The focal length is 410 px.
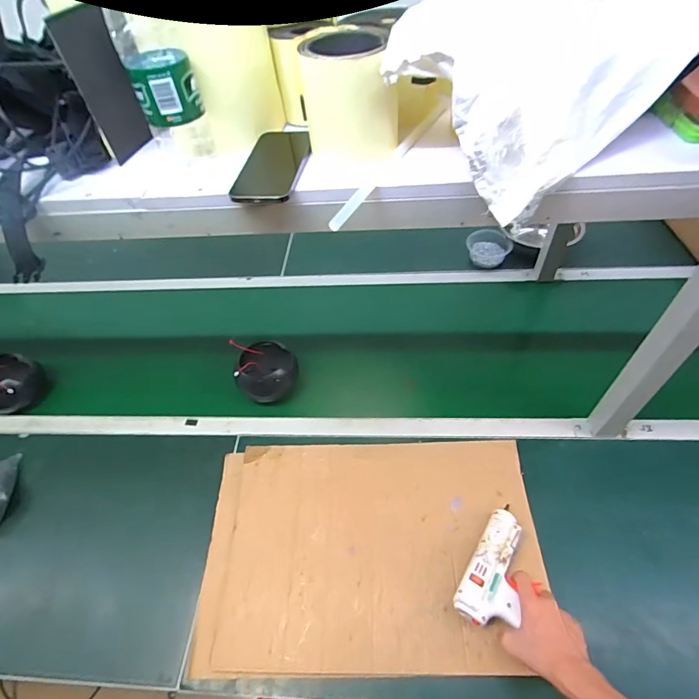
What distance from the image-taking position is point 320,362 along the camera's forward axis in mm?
1295

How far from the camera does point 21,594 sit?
27.24 inches

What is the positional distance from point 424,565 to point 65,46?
2.654 ft

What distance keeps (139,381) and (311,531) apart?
0.797 m

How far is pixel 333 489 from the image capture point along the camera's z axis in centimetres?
74.0

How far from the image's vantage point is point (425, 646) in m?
0.584

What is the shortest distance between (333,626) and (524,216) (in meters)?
0.611

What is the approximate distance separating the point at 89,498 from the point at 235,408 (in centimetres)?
59.6

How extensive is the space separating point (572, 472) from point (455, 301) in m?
0.639

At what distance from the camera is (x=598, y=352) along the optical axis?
1.042 meters

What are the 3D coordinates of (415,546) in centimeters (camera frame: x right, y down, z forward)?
(10.6, 31.8, 66.4)

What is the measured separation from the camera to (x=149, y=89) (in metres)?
0.418

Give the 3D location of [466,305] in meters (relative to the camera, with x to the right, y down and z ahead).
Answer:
(0.349, -0.131, 1.231)

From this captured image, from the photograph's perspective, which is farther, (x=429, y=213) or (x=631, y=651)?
(x=631, y=651)

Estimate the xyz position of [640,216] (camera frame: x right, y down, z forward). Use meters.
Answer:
(0.332, -0.152, 0.470)

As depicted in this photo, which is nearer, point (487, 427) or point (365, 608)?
point (365, 608)

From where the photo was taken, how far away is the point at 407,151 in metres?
0.492

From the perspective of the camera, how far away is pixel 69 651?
65.1 centimetres

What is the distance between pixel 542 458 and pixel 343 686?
47.4cm

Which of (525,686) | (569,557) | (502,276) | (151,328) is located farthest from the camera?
(151,328)

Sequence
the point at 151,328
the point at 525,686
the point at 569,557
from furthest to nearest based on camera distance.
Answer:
the point at 151,328, the point at 569,557, the point at 525,686

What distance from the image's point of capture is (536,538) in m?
0.667

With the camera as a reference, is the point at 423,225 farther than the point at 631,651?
No
